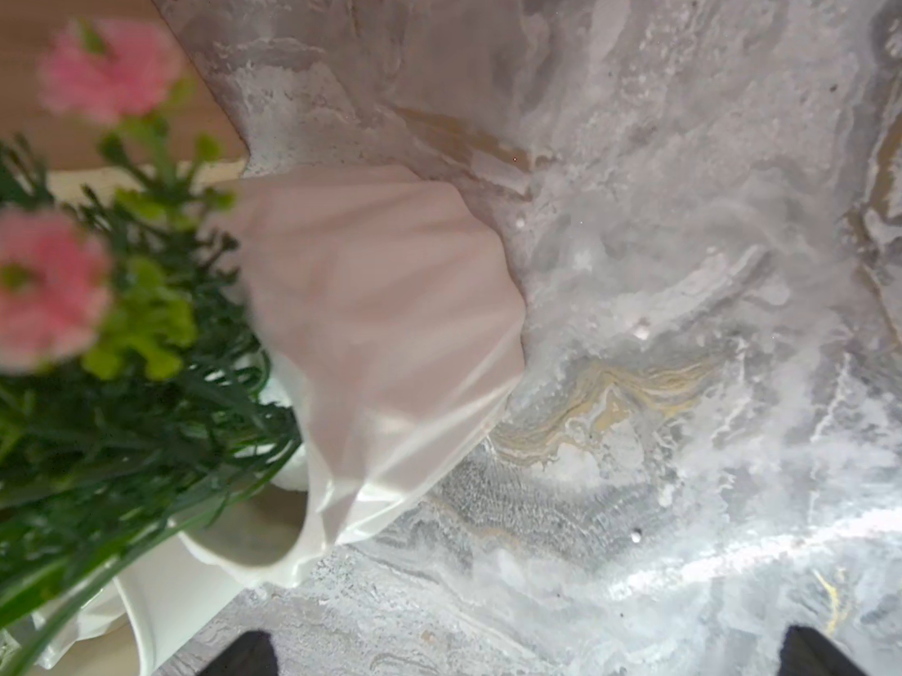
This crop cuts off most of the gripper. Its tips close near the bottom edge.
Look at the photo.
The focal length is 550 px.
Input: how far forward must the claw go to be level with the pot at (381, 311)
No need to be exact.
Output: Approx. 5 cm.
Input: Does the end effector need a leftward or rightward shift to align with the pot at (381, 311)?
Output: Easy: left.
